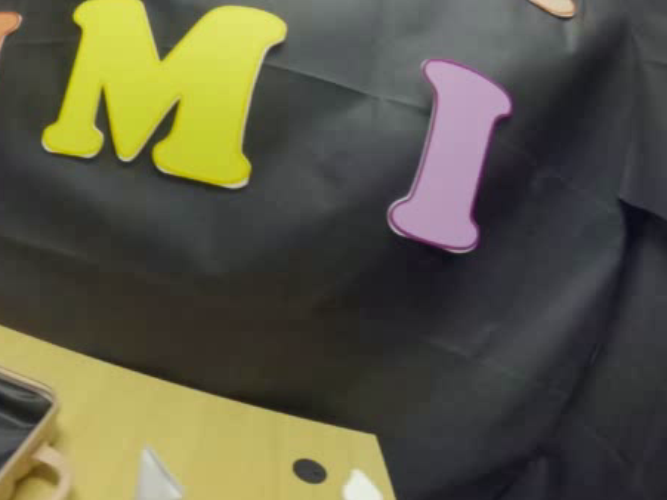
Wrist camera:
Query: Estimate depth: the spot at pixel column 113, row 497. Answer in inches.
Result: Looks like 17.7 in.
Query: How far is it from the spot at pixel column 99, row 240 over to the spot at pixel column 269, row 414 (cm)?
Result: It's about 43.9 cm.
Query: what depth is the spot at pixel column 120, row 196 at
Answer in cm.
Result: That's 73.0 cm.
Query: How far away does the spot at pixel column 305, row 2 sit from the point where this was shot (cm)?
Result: Maybe 70.6 cm.
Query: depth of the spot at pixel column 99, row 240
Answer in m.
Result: It's roughly 0.735 m from the lens.
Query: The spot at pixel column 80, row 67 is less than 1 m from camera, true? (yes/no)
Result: Yes
